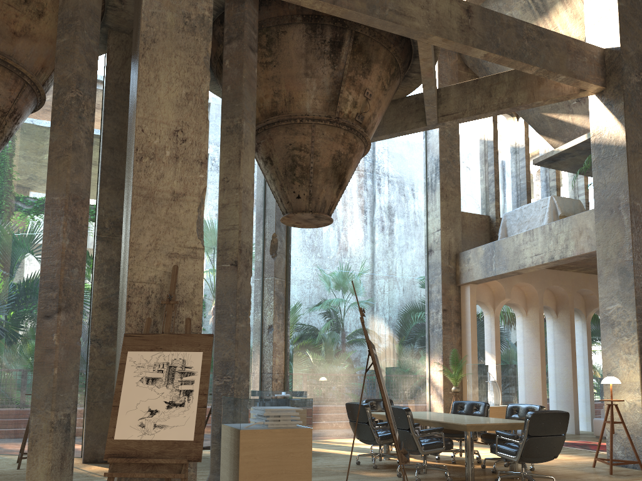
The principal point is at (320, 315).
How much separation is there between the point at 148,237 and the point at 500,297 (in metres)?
9.64

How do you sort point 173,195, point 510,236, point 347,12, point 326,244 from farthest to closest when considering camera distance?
point 326,244 → point 510,236 → point 347,12 → point 173,195

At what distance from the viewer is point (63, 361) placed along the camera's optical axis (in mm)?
5611

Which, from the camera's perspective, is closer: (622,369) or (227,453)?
(227,453)

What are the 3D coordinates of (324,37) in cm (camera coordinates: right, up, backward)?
(5, 377, -748)

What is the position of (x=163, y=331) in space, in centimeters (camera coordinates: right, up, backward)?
(-132, -14, -460)

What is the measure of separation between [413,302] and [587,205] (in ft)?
139

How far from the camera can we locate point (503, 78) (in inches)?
362

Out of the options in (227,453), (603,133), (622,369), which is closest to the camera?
(227,453)

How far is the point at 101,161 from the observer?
793 centimetres

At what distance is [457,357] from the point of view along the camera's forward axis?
11.4 meters

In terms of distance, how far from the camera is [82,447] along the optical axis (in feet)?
27.3

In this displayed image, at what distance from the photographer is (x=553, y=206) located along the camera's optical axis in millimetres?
10669

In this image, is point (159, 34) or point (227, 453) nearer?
point (159, 34)

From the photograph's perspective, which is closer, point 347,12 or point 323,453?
point 347,12

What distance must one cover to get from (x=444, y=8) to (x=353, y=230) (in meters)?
46.7

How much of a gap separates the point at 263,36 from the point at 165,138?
12.0 feet

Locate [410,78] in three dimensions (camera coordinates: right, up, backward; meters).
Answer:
(1.54, 4.04, -9.42)

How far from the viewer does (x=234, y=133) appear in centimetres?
663

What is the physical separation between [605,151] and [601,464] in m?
4.72

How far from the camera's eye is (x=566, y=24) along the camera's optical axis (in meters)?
10.9

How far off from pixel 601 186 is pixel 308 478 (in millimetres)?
6454

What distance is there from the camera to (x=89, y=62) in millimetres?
6093
